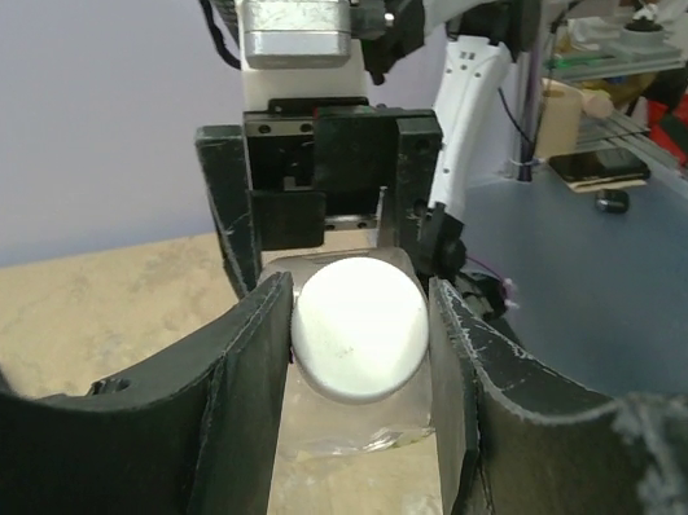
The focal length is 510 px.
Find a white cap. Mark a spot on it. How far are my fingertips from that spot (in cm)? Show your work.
Where the fingertips would meet: at (359, 291), depth ≈ 14.8 cm
White cap: at (360, 317), depth ≈ 13.4 cm
Ahead = object depth − fingertip depth = 13.4 − 14.8 = -1.4 cm
Right of the fingertips ≈ 0.1 cm
Down from the fingertips ≈ 0.5 cm
Distance = √(ahead² + right² + down²) = √((-1.4)² + 0.1² + 0.5²) = 1.5 cm
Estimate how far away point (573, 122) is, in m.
0.917
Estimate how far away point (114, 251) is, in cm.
76.7
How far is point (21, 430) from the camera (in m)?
0.041
